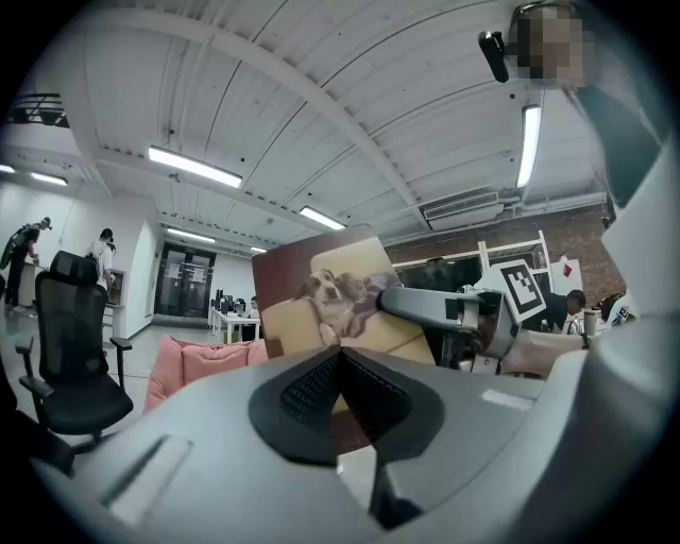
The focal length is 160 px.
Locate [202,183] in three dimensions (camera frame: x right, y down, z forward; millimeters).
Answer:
(-2059, -1318, 1783)

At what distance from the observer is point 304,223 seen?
10.385 ft

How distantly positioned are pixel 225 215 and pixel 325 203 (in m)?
2.183

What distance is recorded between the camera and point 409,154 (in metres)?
1.614

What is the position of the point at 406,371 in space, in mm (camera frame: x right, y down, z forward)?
(34, 52, 72)

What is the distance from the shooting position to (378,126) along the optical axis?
4.339ft

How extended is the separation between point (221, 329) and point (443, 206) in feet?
16.224

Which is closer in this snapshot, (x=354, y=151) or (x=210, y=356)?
(x=210, y=356)

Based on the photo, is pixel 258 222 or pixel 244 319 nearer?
pixel 244 319

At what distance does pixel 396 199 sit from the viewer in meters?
2.523

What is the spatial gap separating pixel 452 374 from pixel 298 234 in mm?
4199

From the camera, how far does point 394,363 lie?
0.268 ft

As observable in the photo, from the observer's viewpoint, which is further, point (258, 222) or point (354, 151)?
point (258, 222)

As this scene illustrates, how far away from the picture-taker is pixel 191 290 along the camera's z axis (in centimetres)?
343.3

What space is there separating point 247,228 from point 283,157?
2.433 m

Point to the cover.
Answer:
(329,298)

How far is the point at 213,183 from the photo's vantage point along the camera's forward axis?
1.899 meters

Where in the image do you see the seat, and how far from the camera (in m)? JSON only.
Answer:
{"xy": [202, 361], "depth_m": 0.587}

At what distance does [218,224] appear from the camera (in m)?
3.222
